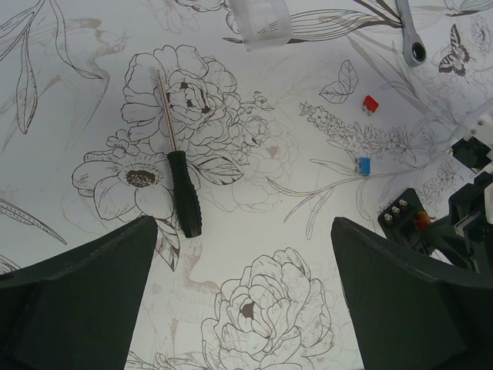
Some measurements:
Along the tool axis, the blue fuse @ (363, 162) sits beyond the tool tip by 161 mm.
The gripper's remaining advance to be level with the small red fuse @ (370, 105) is 221 mm.
To bring the tool in line with the blue fuse @ (363, 162), nudge it right.
The left/right displacement of the small red fuse @ (370, 105) relative to the tool tip is 155 mm right.
